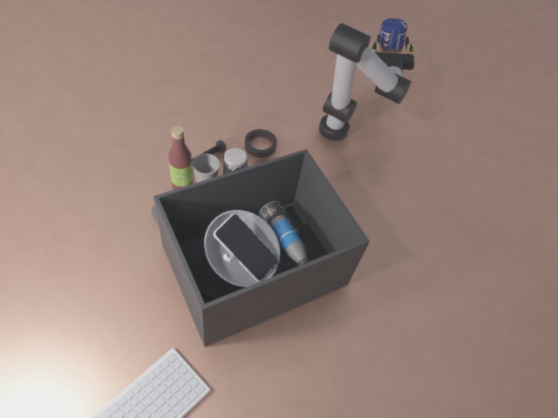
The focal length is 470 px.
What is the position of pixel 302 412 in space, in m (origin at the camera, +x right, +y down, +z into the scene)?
(0.051, 0.450, 1.036)

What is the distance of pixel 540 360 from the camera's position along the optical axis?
1.17 meters

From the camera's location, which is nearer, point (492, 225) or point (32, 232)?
point (32, 232)

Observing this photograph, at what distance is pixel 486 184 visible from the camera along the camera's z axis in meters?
1.49

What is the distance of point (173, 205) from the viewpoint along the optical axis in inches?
43.57

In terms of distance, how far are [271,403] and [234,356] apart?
0.442 feet

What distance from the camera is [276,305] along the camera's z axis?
1.10 meters

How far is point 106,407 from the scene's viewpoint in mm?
987

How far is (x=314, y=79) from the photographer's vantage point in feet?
5.58

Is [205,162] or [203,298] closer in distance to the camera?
[203,298]

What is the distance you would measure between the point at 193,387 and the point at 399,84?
3.216 ft

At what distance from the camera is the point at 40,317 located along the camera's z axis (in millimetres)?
1095

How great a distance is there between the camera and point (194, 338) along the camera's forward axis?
1106 millimetres

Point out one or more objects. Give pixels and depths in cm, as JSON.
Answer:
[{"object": "bottle", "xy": [180, 160], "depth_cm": 122.5}, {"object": "jar", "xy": [392, 35], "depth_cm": 157.0}, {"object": "cup", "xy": [205, 166], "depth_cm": 134.4}, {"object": "phone", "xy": [246, 247], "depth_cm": 108.4}]

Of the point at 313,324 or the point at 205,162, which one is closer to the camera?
the point at 313,324

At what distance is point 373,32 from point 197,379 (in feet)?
4.97

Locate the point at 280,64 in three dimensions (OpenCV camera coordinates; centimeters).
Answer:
(0.5, -53.3, 172.9)

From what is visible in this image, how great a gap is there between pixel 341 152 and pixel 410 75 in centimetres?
51.9
